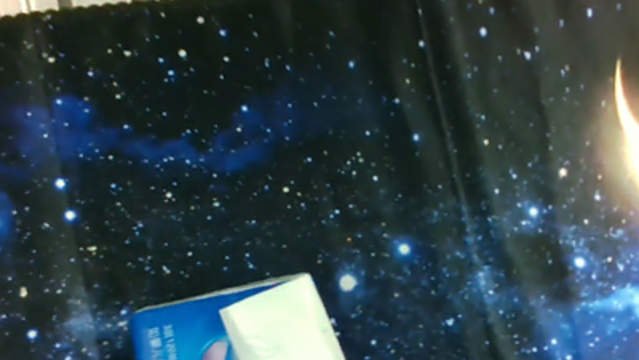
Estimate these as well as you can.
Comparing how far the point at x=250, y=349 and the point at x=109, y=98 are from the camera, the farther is the point at x=109, y=98.
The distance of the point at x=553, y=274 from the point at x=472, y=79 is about 12.3cm.
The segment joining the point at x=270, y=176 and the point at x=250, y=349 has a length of 11.0cm.
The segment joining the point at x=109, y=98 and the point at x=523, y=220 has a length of 24.6cm.
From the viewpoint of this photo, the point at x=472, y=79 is 42.8cm away.
